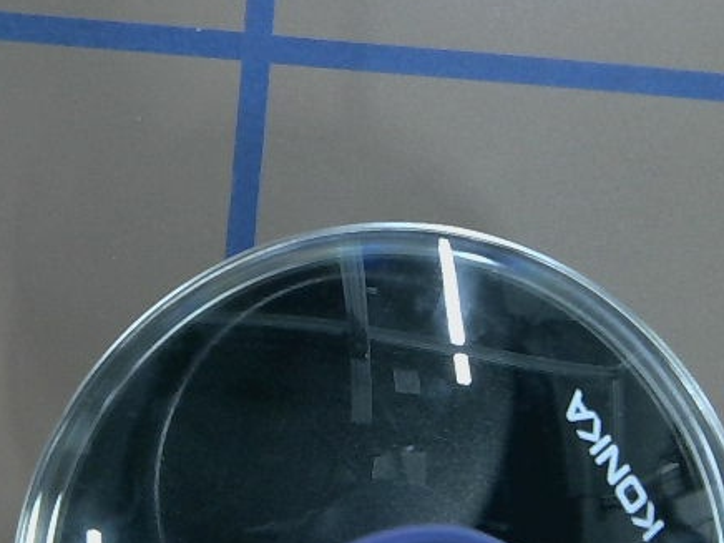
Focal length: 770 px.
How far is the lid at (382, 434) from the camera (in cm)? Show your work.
Real span ≈ 18.3 cm
Endpoints: (55, 434), (723, 434)
Span in the image = 723 - 55 = 668 px
Distance = focal length × real span / span in the image = 770 × 18.3 / 668 = 21.1 cm
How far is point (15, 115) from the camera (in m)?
0.276
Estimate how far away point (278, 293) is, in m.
0.224
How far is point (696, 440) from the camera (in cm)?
21.4
